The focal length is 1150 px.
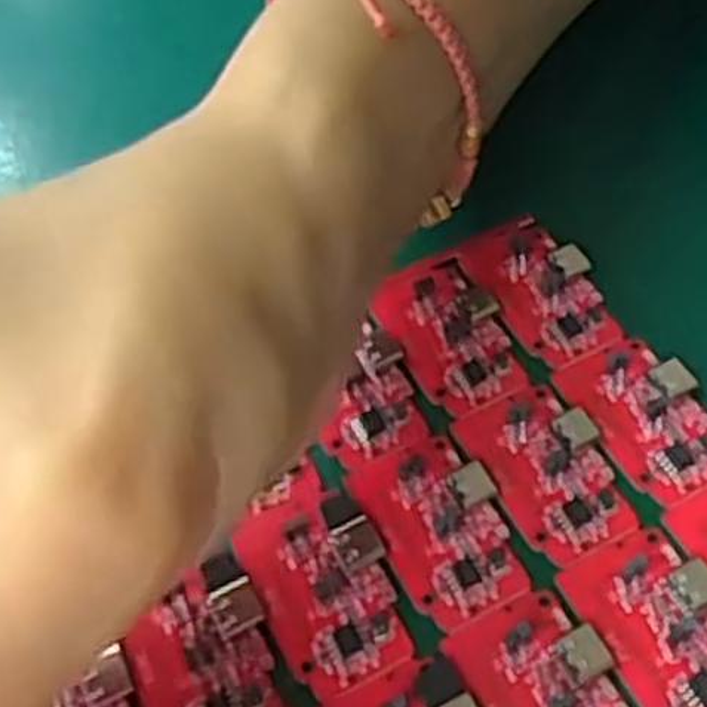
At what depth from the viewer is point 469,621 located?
0.648ft

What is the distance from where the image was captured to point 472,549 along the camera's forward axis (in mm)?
205

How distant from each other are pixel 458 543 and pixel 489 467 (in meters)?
0.016

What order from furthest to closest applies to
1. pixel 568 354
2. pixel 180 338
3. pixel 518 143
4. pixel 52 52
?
pixel 52 52 > pixel 518 143 > pixel 568 354 > pixel 180 338

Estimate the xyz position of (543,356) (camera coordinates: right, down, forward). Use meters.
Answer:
(0.038, 0.001, 0.229)

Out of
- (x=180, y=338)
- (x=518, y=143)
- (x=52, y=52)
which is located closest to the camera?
(x=180, y=338)

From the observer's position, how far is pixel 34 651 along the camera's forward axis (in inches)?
4.71

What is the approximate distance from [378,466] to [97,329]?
9.5 centimetres

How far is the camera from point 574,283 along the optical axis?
238 millimetres

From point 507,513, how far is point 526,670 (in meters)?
0.028

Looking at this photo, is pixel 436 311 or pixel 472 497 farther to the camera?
pixel 436 311

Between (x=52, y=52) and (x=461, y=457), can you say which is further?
(x=52, y=52)

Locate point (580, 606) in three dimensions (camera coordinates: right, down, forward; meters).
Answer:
(0.038, 0.042, 0.197)

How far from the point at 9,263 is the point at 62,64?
191 mm

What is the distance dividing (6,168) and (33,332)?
166mm

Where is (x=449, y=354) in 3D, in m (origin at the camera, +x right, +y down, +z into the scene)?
(0.019, 0.000, 0.231)

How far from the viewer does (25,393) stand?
0.420 ft

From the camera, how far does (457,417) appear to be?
0.731 ft

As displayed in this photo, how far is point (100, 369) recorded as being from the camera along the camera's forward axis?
0.420ft

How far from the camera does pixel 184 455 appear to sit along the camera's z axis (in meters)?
0.128

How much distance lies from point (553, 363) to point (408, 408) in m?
0.030

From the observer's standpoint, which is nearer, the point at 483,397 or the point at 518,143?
the point at 483,397

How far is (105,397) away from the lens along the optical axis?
0.411 ft
